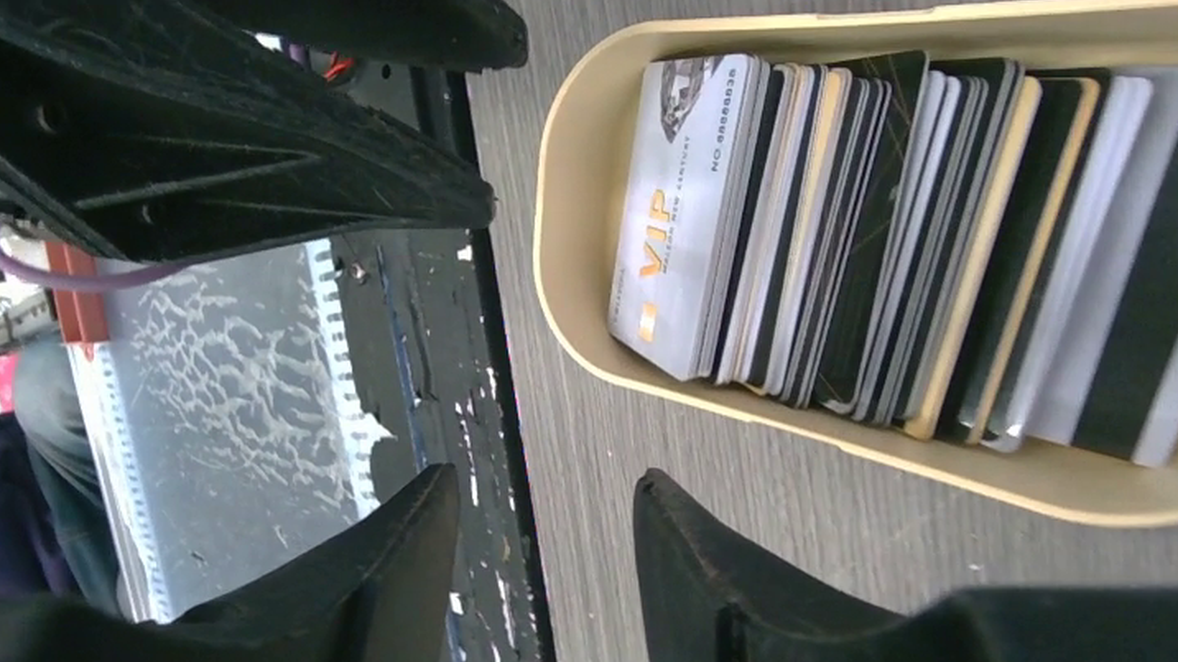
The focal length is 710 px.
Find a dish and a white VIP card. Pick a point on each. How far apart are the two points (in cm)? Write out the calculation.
Dish: pixel (790, 420), depth ≈ 18.9 cm
White VIP card: pixel (673, 208), depth ≈ 20.3 cm
Difference in the image plane ≈ 6.7 cm
Depth difference = 20.3 - 18.9 = 1.4 cm
Total distance = √(difference in the image plane² + depth difference²) = √(6.7² + 1.4²) = 6.8 cm
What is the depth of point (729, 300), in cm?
19.7
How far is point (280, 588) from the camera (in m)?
0.08
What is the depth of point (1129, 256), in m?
0.15
